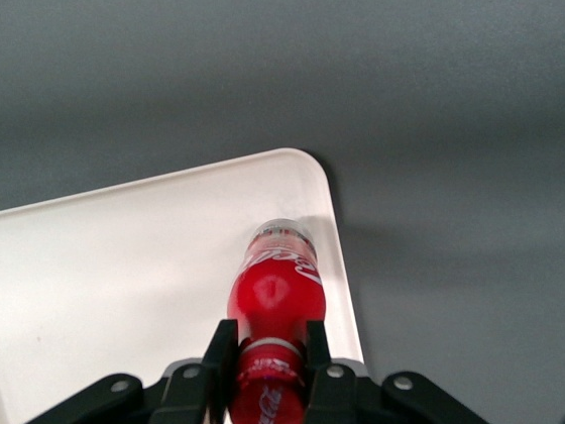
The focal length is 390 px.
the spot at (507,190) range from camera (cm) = 31.2
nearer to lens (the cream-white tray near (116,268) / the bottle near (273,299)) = bottle
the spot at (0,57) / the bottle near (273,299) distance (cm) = 35.3
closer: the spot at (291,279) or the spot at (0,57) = spot at (291,279)
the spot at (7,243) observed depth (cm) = 37.0
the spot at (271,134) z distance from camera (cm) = 32.9
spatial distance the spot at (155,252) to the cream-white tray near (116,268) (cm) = 4.2
